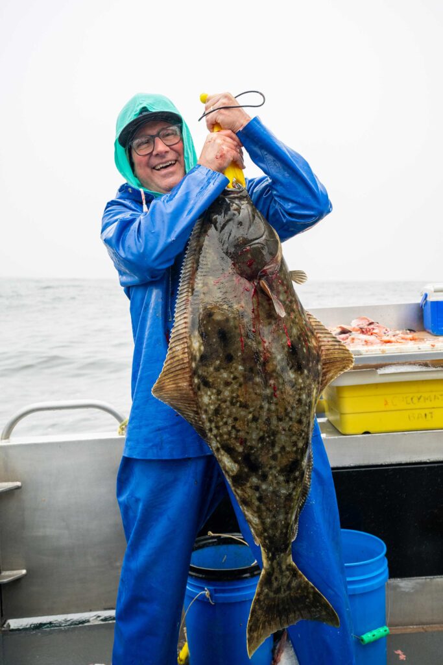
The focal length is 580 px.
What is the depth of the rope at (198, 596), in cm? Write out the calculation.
Edges: (210, 591), (180, 626)
True size ≈ 20.4 cm
Size in pixels = √((210 − 180)² + (626 − 591)²) = 46 px
Depth = focal length × true size / size in pixels = 580 × 20.4 / 46 = 257.2 cm
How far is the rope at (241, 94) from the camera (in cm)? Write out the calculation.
Edges: (199, 118), (265, 103)
True size ≈ 22.4 cm
Size in pixels = √((265 − 199)² + (118 − 103)²) = 68 px
Depth = focal length × true size / size in pixels = 580 × 22.4 / 68 = 191.1 cm
